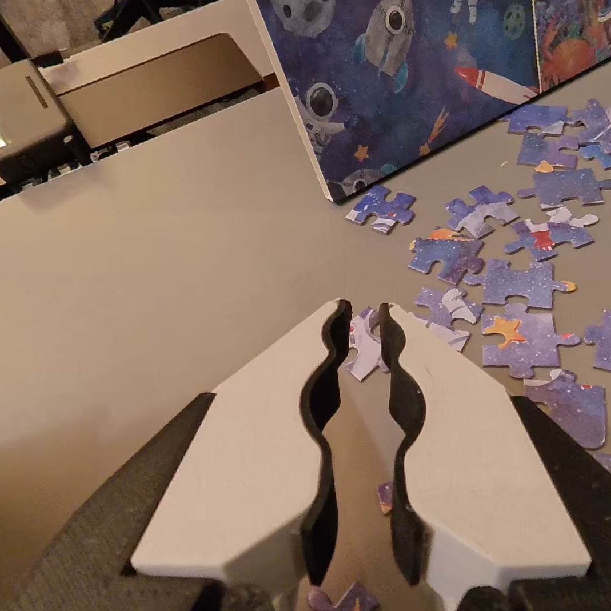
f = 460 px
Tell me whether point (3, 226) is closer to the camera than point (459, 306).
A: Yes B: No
B
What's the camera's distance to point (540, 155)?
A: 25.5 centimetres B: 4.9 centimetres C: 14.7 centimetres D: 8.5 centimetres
A
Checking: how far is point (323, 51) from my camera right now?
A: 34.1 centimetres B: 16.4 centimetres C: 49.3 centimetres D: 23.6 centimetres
D
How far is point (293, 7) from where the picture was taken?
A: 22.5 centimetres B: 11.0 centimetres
A
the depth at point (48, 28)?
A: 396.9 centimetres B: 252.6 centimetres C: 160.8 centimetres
B
